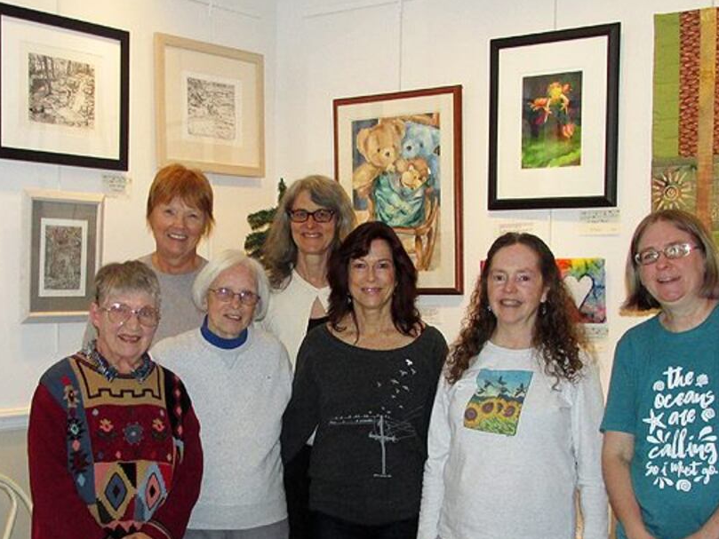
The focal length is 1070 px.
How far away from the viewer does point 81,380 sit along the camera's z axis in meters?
2.60

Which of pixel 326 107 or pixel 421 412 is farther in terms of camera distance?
pixel 326 107

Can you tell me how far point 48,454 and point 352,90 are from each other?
8.20ft

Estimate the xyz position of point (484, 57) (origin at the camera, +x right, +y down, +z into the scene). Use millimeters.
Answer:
(488, -832, 4209)

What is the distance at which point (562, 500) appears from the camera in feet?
8.67

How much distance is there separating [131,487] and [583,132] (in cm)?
217

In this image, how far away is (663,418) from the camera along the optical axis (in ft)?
8.30

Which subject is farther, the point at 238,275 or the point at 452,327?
the point at 452,327

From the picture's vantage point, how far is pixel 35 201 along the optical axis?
3670 millimetres

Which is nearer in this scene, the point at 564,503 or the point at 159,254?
the point at 564,503

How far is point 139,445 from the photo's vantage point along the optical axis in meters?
2.63

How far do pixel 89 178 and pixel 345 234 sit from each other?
113 cm

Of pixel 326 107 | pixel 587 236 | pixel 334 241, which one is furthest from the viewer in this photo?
pixel 326 107

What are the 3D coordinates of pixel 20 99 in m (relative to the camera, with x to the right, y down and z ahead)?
(-1.17, -0.59, 3.63)

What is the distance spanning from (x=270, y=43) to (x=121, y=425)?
258 cm

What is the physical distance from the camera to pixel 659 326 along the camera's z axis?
263 centimetres

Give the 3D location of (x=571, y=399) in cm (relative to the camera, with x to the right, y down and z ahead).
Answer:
(52, 32, 268)

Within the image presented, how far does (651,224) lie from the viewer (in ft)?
8.54

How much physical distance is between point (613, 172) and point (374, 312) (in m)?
1.35

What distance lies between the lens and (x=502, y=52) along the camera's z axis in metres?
4.12

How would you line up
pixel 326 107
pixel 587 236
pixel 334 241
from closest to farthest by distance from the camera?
pixel 334 241
pixel 587 236
pixel 326 107

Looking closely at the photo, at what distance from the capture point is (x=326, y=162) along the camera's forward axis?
15.3 feet

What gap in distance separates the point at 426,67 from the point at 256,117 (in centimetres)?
78
